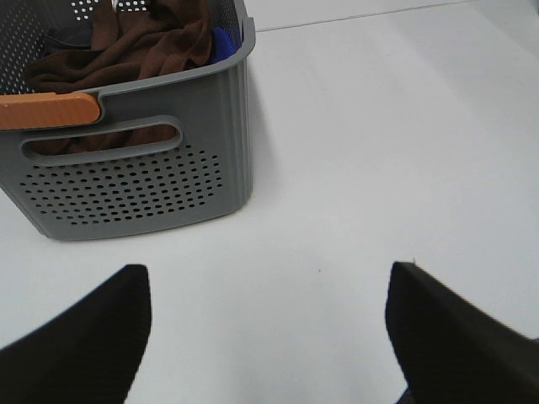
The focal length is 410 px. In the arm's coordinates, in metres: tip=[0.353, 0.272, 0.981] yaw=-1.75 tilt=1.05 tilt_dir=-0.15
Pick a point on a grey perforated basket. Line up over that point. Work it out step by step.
Grey perforated basket: pixel (142, 177)
Where the gripper would land: below the picture
Gap right in the picture: about -0.113 m
Gap up in the picture: about 0.184 m
Picture right, in the arm's axes = (cos(yaw), sin(yaw)) = (cos(-1.75), sin(-1.75)) = (-0.178, -0.984)
Picture up, in the arm's axes = (-sin(yaw), cos(yaw)) = (0.984, -0.178)
Move = gap right * picture right + gap up * picture up = -0.113 * (-0.178, -0.984) + 0.184 * (0.984, -0.178) = (0.201, 0.078) m
New position = tip + move = (0.353, 0.272) + (0.201, 0.078) = (0.554, 0.350) m
Distance to move = sqrt(0.201^2 + 0.078^2) = 0.216 m
Lined up before the move (within 0.02 m)? 0.216 >= 0.02, so no
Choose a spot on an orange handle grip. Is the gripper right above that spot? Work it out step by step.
Orange handle grip: pixel (47, 109)
Where the gripper would land: below the picture
Gap right in the picture: about -0.150 m
Gap up in the picture: about 0.167 m
Picture right, in the arm's axes = (cos(yaw), sin(yaw)) = (cos(-1.75), sin(-1.75)) = (-0.178, -0.984)
Picture up, in the arm's axes = (-sin(yaw), cos(yaw)) = (0.984, -0.178)
Move = gap right * picture right + gap up * picture up = -0.150 * (-0.178, -0.984) + 0.167 * (0.984, -0.178) = (0.191, 0.118) m
New position = tip + move = (0.353, 0.272) + (0.191, 0.118) = (0.544, 0.390) m
Distance to move = sqrt(0.191^2 + 0.118^2) = 0.225 m
Lined up (within 0.02 m)? 0.225 >= 0.02, so no
